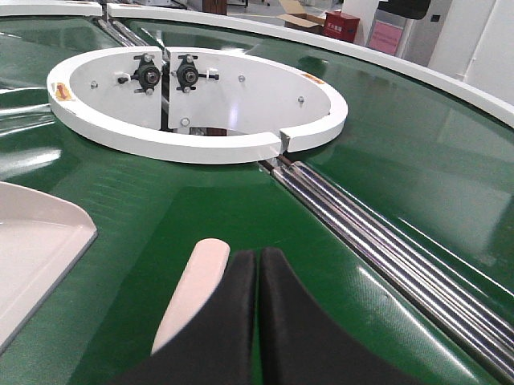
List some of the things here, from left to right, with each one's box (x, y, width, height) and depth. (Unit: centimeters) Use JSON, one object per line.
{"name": "white plastic panel", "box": [0, 182, 96, 170], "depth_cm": 46.0}
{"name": "black plastic part", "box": [138, 64, 23, 26], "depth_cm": 102.7}
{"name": "white plastic panel", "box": [152, 238, 78, 116], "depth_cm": 38.1}
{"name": "white plastic panel", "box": [167, 47, 164, 89], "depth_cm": 114.7}
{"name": "black plastic part", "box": [177, 63, 22, 25], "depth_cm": 109.6}
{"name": "silver metal rod", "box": [271, 162, 243, 221], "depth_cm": 44.5}

